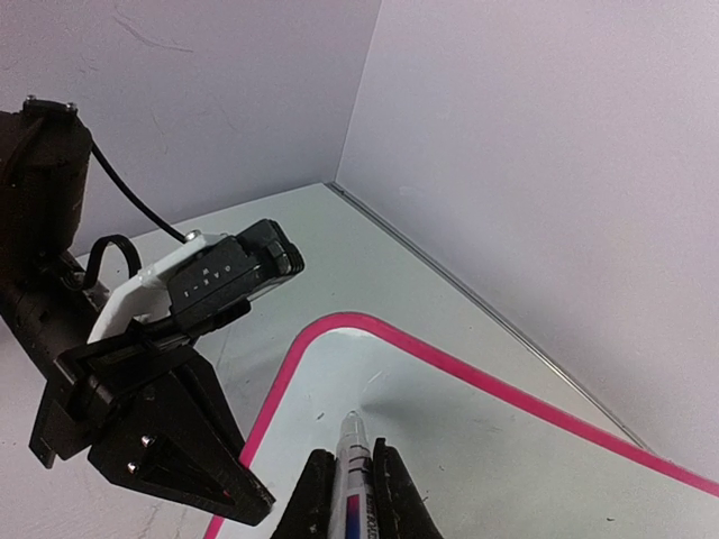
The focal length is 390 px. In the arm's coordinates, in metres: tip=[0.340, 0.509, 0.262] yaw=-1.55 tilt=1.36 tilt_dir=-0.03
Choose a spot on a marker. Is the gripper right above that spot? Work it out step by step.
Marker: pixel (353, 517)
Where the gripper would land: (360, 463)
Error right in the picture ~ -0.007 m
Error up in the picture ~ -0.021 m
Picture right, in the arm's axes = (cos(yaw), sin(yaw)) = (cos(-1.55), sin(-1.55)) = (0.021, -1.000)
Picture up, in the arm's axes = (-sin(yaw), cos(yaw)) = (1.000, 0.021)
Move = error right * picture right + error up * picture up = -0.007 * (0.021, -1.000) + (-0.021) * (1.000, 0.021) = (-0.021, 0.007) m
Goal = tip + move = (0.340, 0.509) + (-0.021, 0.007) = (0.319, 0.516) m
Distance to move = sqrt((-0.021)**2 + 0.007**2) = 0.022 m
Lined up (within 0.02 m)? 0.022 >= 0.02, so no
